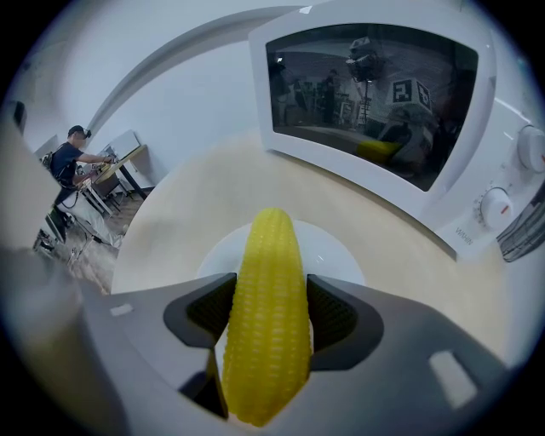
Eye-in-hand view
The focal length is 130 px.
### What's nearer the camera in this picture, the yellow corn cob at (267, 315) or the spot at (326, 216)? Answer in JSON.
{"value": "yellow corn cob at (267, 315)"}

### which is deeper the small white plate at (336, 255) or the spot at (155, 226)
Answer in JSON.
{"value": "spot at (155, 226)"}

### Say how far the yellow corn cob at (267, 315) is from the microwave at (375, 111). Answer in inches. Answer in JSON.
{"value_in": 8.4}

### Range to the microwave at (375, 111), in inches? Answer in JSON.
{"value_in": 3.9}

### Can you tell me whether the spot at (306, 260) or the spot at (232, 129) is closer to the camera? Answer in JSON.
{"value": "spot at (306, 260)"}

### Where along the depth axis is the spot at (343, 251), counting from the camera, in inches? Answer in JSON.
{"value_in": 4.5}

